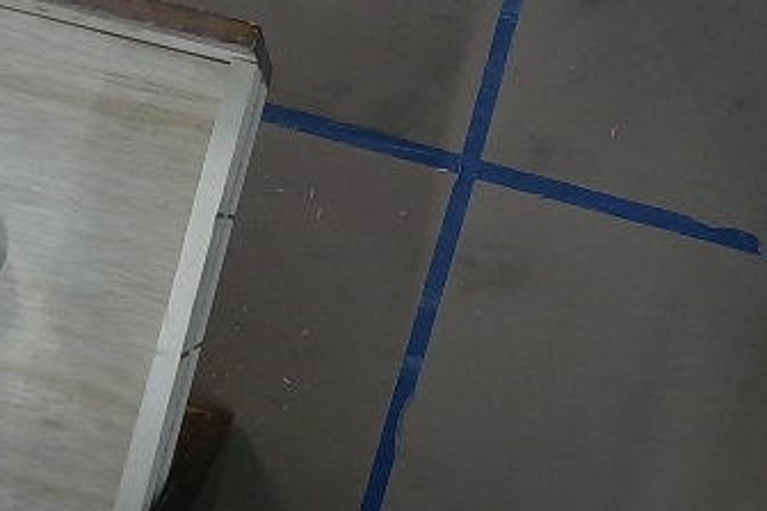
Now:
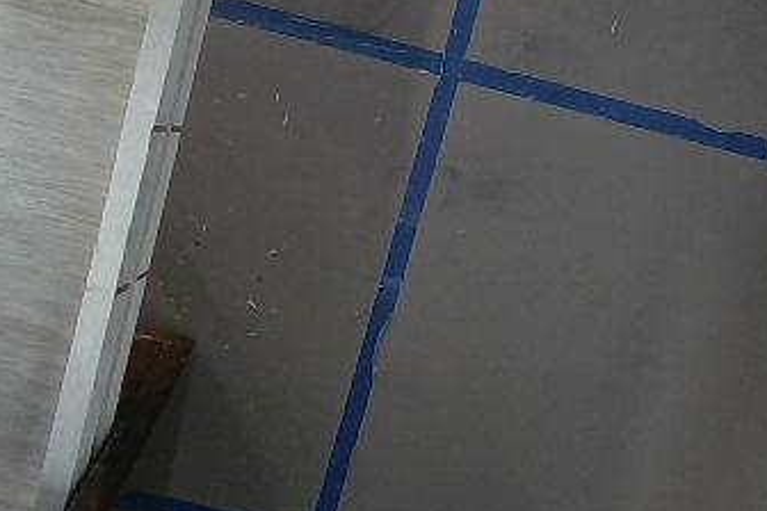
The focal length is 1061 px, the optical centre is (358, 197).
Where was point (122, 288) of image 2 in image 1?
[185, 353]
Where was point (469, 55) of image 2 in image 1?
[484, 156]
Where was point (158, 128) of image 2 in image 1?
[219, 215]
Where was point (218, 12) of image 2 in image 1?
[264, 116]
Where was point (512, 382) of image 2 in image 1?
[524, 455]
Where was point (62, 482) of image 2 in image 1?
out of view
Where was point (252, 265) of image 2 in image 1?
[286, 344]
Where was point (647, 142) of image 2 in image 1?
[644, 235]
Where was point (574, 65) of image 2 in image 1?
[578, 165]
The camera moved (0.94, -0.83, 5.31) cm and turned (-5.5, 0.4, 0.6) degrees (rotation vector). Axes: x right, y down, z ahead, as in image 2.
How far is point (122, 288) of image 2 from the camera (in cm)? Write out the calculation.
Match in image 1: (185, 353)
Lens distortion: small
Corrected for the turn = (185, 353) rotated by (5.5, -0.4, -0.6) degrees = (180, 252)
Parallax in x = 180 - 122 = 58 px
Pixels from centre = 180 - 358 = -178 px
Depth = (focal length * move right - pixels from centre * move ahead) / parallax = (1061 * 0.94 - (-178) * 5.31) / 58 = (997.34 - (-945.18)) / 58 = 1942.52 / 58 = 33.5 cm
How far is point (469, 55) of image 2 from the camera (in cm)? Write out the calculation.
Match in image 1: (484, 156)
Lens distortion: small
Corrected for the turn = (484, 156) rotated by (5.5, -0.4, -0.6) degrees = (477, 52)
Parallax in x = 477 - 469 = 8 px, too small to triangulate
Depth by eye ≈ 47.9 cm
